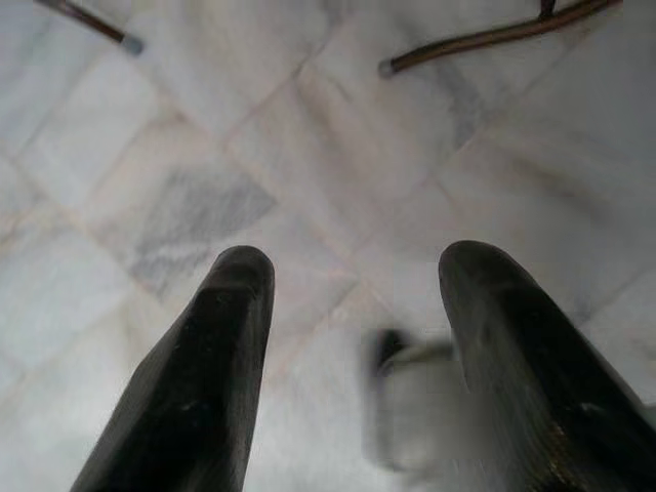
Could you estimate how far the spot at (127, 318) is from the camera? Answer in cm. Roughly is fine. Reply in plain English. That's 65 cm.
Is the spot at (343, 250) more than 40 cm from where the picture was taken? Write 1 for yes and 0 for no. 1
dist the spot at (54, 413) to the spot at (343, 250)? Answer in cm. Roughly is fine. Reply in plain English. Around 51 cm, point to point.
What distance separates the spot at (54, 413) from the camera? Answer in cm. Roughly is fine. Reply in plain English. Somewhere near 65 cm.
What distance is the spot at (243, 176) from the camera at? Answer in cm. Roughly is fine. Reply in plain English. Maybe 65 cm.
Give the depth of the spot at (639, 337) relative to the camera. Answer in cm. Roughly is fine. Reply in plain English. Its depth is about 61 cm.
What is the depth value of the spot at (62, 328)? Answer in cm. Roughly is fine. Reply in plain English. Depth: 66 cm.
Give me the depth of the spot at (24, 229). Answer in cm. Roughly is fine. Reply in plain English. Somewhere near 67 cm.
